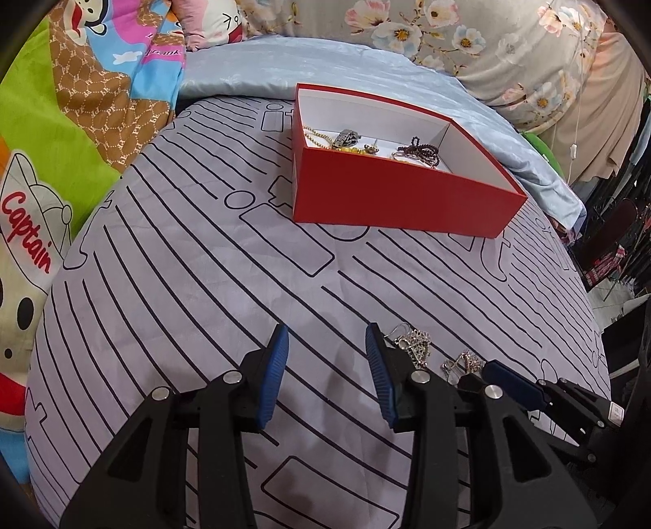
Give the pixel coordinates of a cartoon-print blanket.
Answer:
[61, 122]

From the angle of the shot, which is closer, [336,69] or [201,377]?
[201,377]

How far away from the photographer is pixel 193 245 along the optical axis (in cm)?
16.1

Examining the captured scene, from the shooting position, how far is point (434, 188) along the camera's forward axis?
0.568 feet

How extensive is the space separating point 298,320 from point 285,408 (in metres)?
0.05

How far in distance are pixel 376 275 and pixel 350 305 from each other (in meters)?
0.03

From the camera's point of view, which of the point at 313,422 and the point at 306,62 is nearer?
the point at 313,422

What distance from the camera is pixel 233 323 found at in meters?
0.14

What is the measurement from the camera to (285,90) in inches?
12.93

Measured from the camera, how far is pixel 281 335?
0.11 metres

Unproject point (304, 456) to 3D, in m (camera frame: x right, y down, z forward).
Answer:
(-0.011, 0.101, 0.103)

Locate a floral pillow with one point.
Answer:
(509, 45)

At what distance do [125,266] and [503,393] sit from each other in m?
0.22

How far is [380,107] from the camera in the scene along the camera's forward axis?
0.908ft

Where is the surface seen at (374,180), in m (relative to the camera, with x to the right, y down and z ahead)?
(0.034, -0.058, 0.164)

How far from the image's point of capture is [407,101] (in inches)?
15.02

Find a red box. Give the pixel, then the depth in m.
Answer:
(407, 200), 0.182 m

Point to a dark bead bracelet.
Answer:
(423, 151)

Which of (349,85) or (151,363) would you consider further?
(349,85)

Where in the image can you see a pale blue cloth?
(366, 65)

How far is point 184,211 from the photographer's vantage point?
0.577ft

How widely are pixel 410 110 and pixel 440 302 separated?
26.2 centimetres
